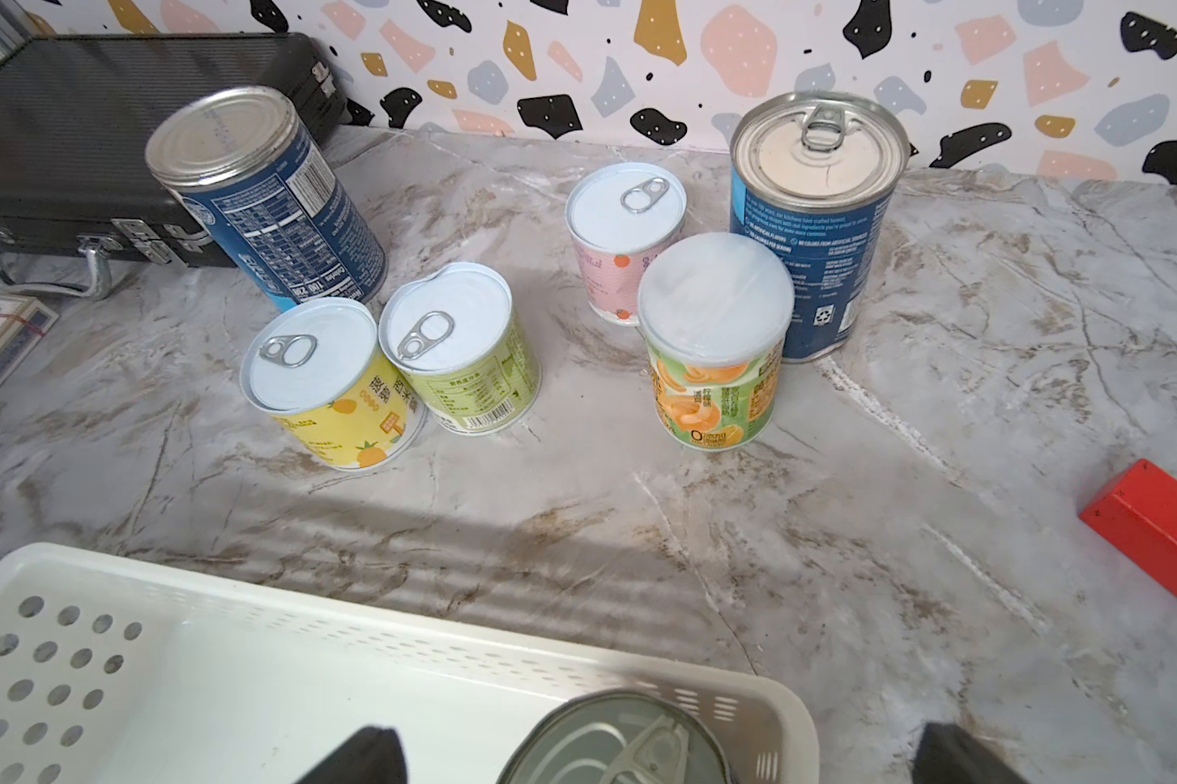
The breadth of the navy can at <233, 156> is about 0.080 metres.
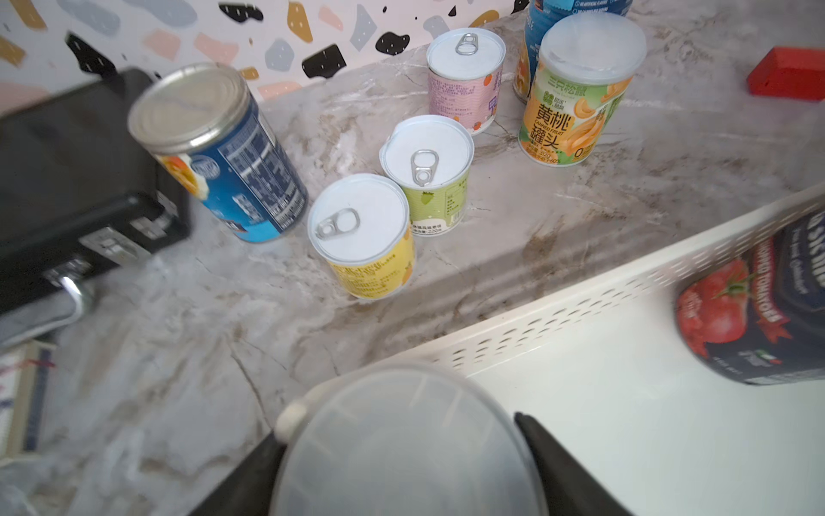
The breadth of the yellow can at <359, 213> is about 0.067 metres.
